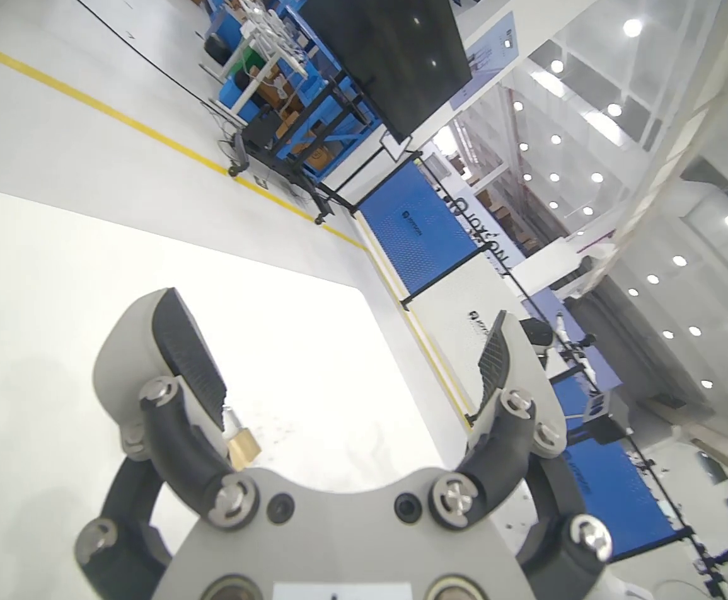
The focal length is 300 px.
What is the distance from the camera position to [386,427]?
614 mm

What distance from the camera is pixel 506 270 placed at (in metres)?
3.071

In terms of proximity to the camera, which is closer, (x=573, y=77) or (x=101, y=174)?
(x=101, y=174)

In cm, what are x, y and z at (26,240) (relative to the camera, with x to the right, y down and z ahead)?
(-33.0, -5.9, 26.1)

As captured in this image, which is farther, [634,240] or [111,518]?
[634,240]

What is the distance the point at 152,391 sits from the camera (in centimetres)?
7.3

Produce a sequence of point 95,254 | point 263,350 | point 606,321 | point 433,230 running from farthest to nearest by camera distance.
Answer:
point 606,321 → point 433,230 → point 263,350 → point 95,254

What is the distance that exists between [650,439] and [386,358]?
19.267 ft

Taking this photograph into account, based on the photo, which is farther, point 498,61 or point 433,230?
point 433,230

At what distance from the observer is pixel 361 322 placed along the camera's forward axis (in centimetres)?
78.7

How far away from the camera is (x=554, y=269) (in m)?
5.183

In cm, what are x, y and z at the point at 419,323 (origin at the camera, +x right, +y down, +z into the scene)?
(64.8, 27.2, 355.5)

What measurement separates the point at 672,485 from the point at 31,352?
5930 mm

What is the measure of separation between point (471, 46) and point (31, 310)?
3286 mm

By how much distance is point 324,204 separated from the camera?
2961mm

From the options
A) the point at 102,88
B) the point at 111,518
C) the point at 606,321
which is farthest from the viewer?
the point at 606,321

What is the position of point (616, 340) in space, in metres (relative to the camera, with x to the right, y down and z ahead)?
(4.923, 0.788, 5.813)

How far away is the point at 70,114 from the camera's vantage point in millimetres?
1224

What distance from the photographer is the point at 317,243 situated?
2691mm

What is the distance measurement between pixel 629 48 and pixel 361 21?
4.002 metres

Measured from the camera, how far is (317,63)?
261.2 centimetres

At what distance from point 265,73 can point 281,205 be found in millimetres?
1056

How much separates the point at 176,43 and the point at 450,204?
10.391ft
